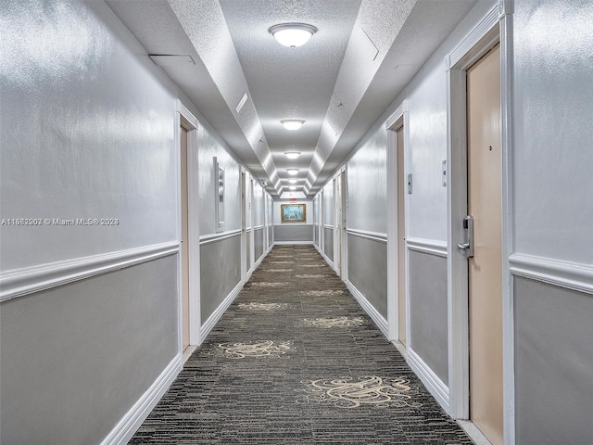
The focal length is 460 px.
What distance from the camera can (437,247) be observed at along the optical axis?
3.17m

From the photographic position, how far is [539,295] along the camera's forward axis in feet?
5.92

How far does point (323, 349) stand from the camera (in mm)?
4457

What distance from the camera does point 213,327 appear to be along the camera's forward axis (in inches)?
212

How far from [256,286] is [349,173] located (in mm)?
2764

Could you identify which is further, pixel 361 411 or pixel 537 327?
pixel 361 411

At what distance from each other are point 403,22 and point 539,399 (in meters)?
2.10

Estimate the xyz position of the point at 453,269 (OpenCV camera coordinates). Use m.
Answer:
(0.99, 0.29, 2.88)

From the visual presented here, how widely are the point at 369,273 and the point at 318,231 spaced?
12.5 metres

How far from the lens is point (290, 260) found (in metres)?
14.2

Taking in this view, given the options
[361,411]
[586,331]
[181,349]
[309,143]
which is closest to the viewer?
[586,331]

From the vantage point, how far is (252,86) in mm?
5191

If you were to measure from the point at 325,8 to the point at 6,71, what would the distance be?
7.75ft

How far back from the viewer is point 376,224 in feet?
18.2

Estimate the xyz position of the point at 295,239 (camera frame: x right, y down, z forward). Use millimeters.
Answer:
(-71, 874, 23359)

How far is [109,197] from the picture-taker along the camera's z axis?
2.40 meters

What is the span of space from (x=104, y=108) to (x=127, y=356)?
4.58ft

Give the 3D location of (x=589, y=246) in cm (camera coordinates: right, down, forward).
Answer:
(95, 8, 149)

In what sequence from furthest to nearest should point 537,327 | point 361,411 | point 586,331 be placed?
point 361,411 → point 537,327 → point 586,331

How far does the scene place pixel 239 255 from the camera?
27.9 feet

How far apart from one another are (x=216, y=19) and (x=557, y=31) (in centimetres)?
233

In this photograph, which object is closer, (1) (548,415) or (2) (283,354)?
(1) (548,415)

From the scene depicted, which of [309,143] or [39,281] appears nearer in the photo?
[39,281]
